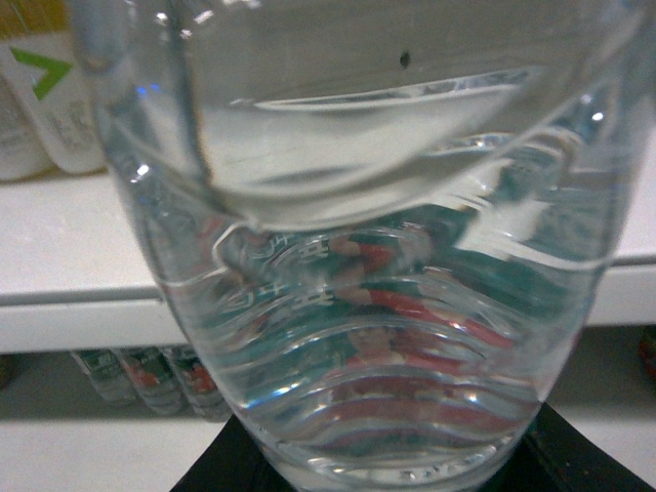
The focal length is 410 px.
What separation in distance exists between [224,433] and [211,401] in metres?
0.412

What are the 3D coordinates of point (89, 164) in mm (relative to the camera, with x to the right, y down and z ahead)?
(-210, -75, 347)

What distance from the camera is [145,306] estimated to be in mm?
221

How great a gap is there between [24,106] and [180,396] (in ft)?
1.066

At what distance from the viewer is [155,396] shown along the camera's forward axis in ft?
1.501

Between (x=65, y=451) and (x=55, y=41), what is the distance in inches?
16.65

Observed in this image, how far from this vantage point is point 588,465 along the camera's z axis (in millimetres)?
62

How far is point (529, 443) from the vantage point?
66 mm

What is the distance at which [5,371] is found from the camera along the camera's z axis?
22.15 inches

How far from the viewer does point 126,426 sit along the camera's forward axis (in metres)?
0.470

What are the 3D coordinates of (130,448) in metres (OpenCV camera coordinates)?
(-0.227, 0.217, 0.449)

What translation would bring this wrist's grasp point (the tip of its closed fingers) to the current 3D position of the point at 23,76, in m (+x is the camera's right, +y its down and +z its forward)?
(-0.231, -0.148, 0.189)

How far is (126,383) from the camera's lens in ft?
1.574

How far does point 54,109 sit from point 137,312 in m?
0.192

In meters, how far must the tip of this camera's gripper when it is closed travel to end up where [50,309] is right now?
0.217

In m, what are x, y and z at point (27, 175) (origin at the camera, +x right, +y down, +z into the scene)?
(-0.282, -0.070, 0.372)

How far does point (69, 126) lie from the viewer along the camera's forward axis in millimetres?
314

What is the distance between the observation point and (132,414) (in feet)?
1.578

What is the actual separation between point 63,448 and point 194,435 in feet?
0.505
